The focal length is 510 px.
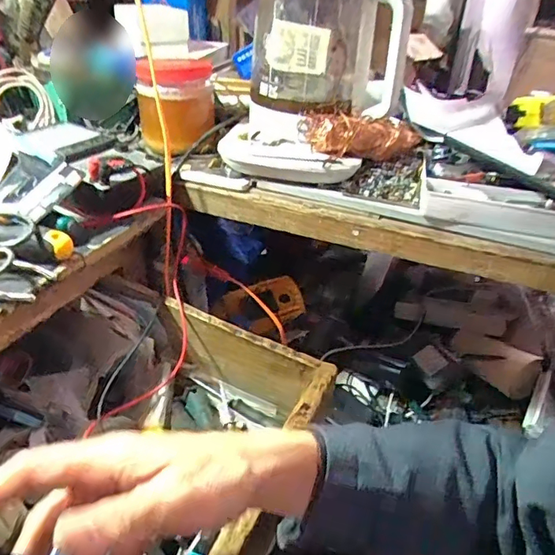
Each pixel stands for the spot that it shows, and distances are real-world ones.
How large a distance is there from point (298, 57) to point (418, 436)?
599mm

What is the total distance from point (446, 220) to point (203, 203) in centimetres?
27.7

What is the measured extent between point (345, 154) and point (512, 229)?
193 millimetres

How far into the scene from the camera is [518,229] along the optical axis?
493mm

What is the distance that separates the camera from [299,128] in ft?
1.940

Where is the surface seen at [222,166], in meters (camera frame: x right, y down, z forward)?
(-0.065, -0.132, 0.606)

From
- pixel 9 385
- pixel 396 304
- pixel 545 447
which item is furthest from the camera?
pixel 396 304

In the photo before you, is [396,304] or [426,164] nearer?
[426,164]

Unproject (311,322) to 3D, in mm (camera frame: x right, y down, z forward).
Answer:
(63, 86, 960)

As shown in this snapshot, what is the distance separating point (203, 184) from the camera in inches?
23.45

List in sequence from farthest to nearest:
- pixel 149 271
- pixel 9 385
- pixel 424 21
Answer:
1. pixel 424 21
2. pixel 149 271
3. pixel 9 385

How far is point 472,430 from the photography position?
0.401 meters

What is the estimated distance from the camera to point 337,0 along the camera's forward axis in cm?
57.5

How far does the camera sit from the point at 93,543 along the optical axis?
228 millimetres

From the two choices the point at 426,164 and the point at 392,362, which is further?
the point at 392,362

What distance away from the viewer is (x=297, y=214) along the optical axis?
0.556 metres

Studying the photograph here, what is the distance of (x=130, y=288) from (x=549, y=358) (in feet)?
1.971

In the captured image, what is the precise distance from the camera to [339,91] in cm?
73.3

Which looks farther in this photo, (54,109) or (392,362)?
(392,362)

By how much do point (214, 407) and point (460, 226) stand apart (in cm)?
32.3

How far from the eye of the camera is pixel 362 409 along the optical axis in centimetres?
80.1

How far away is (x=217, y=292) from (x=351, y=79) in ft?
1.236

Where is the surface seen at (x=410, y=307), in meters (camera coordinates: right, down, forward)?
(0.235, 0.052, 0.898)
